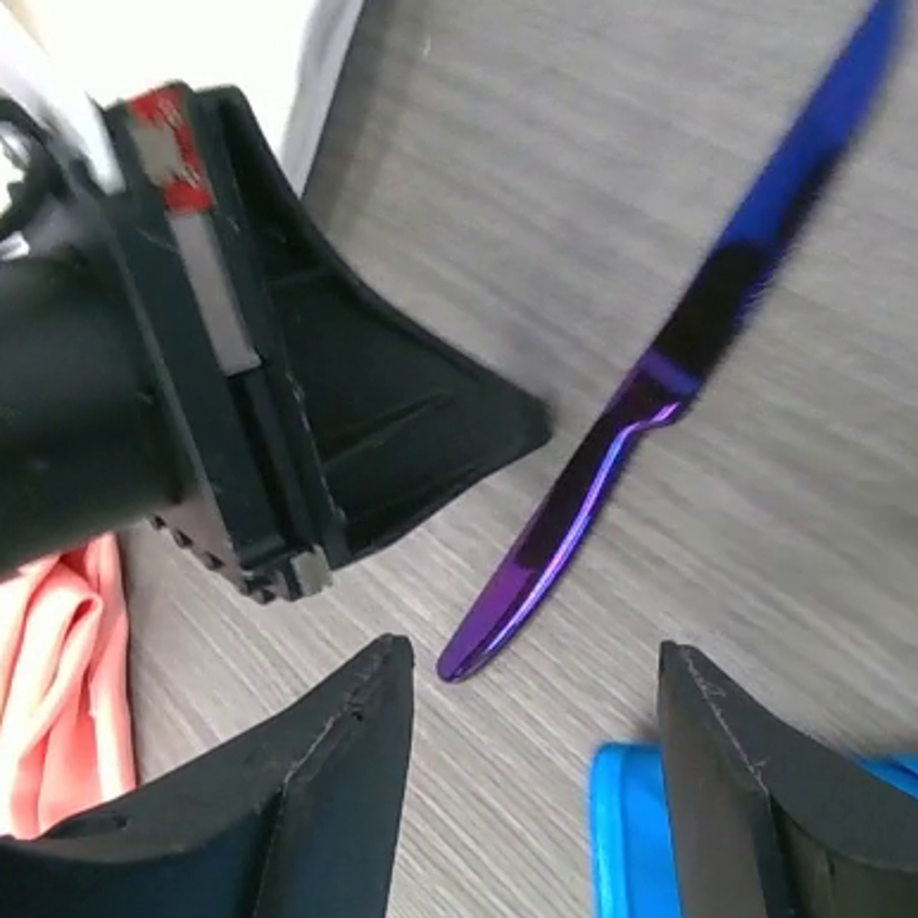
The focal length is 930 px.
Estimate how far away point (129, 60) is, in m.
0.33
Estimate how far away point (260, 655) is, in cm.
33.0
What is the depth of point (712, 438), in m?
0.24
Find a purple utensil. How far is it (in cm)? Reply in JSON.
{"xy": [764, 227], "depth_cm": 23.0}
